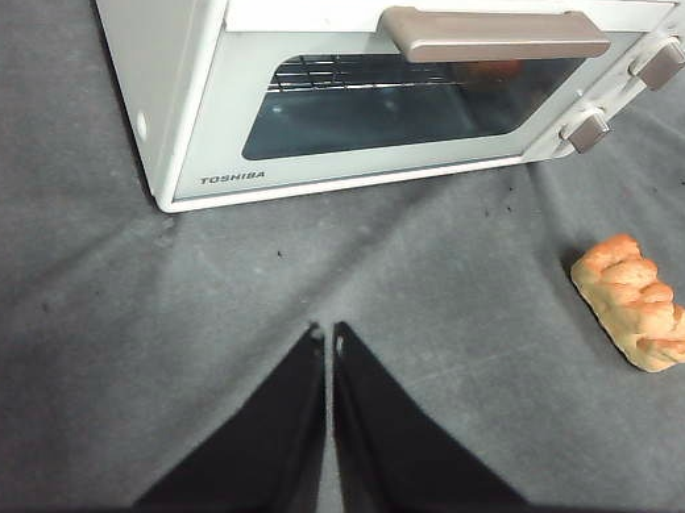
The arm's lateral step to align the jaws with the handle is 78 millimeters to the right.
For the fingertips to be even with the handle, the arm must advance 192 millimeters.
